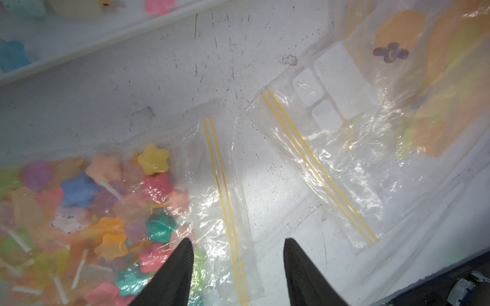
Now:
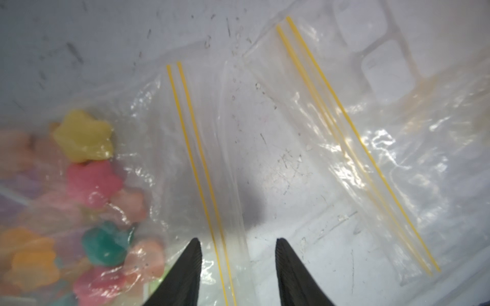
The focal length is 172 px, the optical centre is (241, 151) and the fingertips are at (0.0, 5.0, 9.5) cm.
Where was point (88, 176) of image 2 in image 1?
[155, 183]
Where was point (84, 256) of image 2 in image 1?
[147, 235]
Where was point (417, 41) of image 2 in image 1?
[340, 100]
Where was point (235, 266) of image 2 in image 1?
[242, 246]
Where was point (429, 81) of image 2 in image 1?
[350, 121]
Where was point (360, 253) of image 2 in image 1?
[328, 235]
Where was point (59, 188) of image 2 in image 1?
[139, 191]
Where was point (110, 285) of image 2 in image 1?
[162, 255]
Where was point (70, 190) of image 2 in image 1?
[145, 192]
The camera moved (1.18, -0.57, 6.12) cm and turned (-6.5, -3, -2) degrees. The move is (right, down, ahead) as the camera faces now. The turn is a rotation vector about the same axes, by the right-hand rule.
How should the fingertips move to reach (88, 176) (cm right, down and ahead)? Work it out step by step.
In image 1: (155, 183)
Lens distortion: small
Corrected for the turn = (155, 183) rotated by (6.5, 3, 2) degrees = (166, 160)
Disparity in x = 166 − 88 = 78 px
Pixels from centre = 166 − 241 = -75 px
Depth = (focal length × move right − pixels from centre × move ahead) ÷ disparity = (172 × 1.18 − (-75) × 6.12) ÷ 78 = (202.96 − (-459)) ÷ 78 = 661.96 ÷ 78 = 8.5 cm
Right of the camera = (x − centre x) × depth ÷ focal length = (88 − 241) × 8.5 ÷ 172 = -7.6 cm
Down from the camera = (y − centre y) × depth ÷ focal length = (176 − 151) × 8.5 ÷ 172 = 1.2 cm
From the fingertips = (right, down, depth) − fingertips = (-7.6, 1.2, 8.5) − (0.0, 5.0, 9.5) = (-7.6, -3.8, -1.0) cm
Between the fingers? no
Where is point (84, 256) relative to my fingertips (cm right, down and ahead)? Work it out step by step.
In image 1: (147, 235)
Lens distortion: small
Corrected for the turn = (147, 235) rotated by (6.5, 3, 2) degrees = (160, 207)
Disparity in x = 160 − 84 = 76 px
Pixels from centre = 160 − 241 = -81 px
Depth = (focal length × move right − pixels from centre × move ahead) ÷ disparity = (172 × 1.18 − (-81) × 6.12) ÷ 76 = (202.96 − (-495.72)) ÷ 76 = 698.68 ÷ 76 = 9.2 cm
Right of the camera ≈ -8.4 cm
Down from the camera ≈ 5.3 cm
From the fingertips = (right, down, depth) − fingertips = (-8.4, 5.3, 9.2) − (0.0, 5.0, 9.5) = (-8.4, 0.3, -0.3) cm
Between the fingers? no
